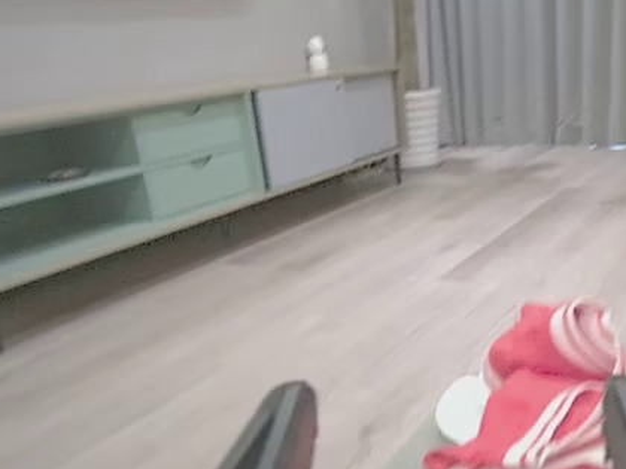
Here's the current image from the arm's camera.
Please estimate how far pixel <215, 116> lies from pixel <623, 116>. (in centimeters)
242.3 centimeters
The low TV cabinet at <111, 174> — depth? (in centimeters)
209.6 centimeters
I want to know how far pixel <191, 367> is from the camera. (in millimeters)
1598 millimeters
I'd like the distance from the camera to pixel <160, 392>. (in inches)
58.9 inches
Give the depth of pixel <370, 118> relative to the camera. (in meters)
3.102 meters
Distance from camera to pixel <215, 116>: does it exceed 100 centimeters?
yep
